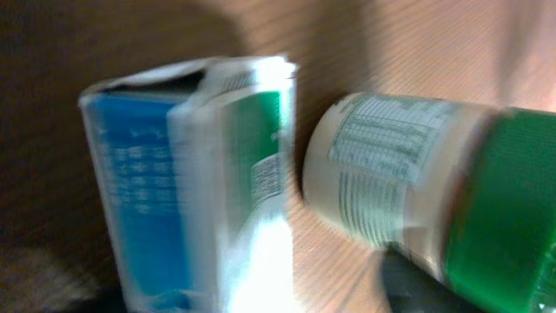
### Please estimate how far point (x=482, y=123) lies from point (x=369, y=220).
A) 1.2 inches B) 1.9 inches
B

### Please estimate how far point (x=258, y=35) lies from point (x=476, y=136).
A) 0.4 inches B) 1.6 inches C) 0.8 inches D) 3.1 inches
D

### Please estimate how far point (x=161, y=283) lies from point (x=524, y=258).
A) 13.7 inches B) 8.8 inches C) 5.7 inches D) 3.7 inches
D

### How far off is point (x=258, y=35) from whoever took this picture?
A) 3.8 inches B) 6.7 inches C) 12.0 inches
A

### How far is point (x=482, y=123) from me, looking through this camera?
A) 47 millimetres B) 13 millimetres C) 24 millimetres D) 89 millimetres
D

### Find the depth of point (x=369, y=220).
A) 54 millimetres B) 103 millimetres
B

